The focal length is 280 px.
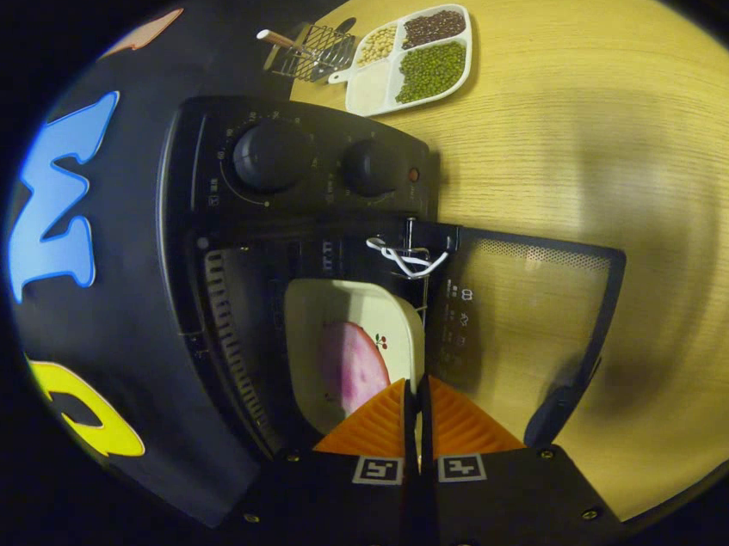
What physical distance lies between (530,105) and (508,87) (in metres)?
0.027

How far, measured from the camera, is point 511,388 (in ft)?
0.526

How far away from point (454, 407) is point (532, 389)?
0.090 meters

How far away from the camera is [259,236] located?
13.0 centimetres

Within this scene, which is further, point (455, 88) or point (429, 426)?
point (455, 88)

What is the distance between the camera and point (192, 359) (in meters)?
0.112

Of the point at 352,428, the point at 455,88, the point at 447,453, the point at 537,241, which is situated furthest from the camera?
the point at 455,88

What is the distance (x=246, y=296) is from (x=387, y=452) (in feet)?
0.353

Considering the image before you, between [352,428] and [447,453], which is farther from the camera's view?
[352,428]

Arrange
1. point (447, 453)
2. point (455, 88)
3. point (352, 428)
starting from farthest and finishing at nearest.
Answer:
point (455, 88)
point (352, 428)
point (447, 453)

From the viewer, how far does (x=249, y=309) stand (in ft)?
0.460

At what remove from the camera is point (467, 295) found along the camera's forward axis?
170mm

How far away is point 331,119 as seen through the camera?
132mm

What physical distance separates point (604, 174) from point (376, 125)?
0.152 metres

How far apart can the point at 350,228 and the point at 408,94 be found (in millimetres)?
159

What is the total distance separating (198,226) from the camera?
0.105 meters

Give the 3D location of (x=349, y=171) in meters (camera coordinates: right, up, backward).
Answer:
(-0.011, 0.065, -0.146)

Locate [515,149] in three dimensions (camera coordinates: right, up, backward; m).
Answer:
(0.103, 0.101, -0.154)

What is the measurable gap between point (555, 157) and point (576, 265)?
0.292ft

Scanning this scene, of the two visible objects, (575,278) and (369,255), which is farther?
(369,255)

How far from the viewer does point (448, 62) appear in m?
0.157

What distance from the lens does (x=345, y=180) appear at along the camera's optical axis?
149 mm

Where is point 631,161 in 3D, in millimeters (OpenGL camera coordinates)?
(158, 80, -93)
